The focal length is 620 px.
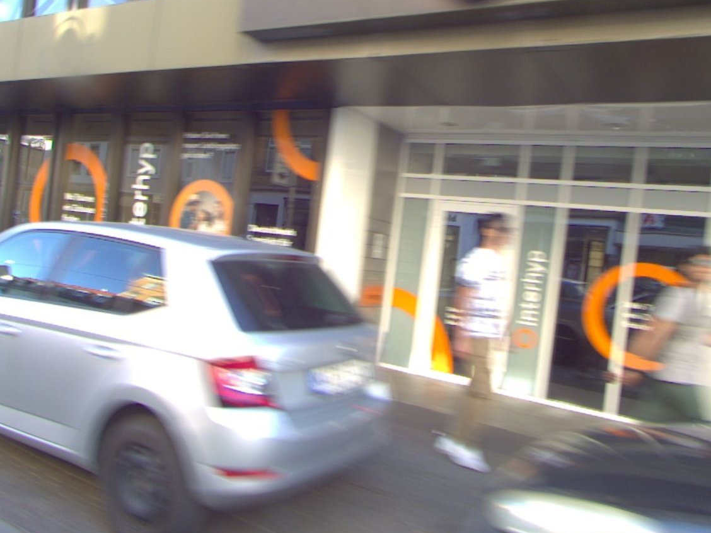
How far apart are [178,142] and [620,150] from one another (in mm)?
5558

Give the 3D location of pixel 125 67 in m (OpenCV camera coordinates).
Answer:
(-2.47, -2.06, 6.62)

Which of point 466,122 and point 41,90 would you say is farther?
point 41,90

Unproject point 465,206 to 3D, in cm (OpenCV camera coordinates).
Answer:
(136, -72, 778)

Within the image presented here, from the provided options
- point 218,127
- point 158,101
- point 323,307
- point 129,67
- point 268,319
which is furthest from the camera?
point 218,127

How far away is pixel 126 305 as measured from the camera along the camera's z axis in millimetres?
3162

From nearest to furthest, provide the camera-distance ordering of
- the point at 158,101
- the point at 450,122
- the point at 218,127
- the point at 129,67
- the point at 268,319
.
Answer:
the point at 268,319
the point at 129,67
the point at 450,122
the point at 158,101
the point at 218,127

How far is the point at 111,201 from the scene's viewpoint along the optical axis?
9035mm

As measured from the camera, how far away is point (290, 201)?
12.7 meters

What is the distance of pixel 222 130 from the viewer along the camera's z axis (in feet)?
28.8

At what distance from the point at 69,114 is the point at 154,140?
142 cm

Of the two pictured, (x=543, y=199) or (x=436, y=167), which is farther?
(x=436, y=167)

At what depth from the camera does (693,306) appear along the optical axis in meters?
4.19

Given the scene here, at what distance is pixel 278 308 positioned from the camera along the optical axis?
3079mm

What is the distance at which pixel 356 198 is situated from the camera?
733 centimetres

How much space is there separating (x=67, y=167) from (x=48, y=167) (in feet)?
1.22

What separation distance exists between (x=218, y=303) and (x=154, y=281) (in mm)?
413

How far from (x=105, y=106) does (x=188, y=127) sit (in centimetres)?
137

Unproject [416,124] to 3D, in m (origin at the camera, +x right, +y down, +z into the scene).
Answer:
(0.72, -1.63, 7.40)

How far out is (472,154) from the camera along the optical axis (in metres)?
8.06

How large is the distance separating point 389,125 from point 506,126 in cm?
148

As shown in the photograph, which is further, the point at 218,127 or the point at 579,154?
the point at 218,127

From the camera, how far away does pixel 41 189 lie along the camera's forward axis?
10.0 metres
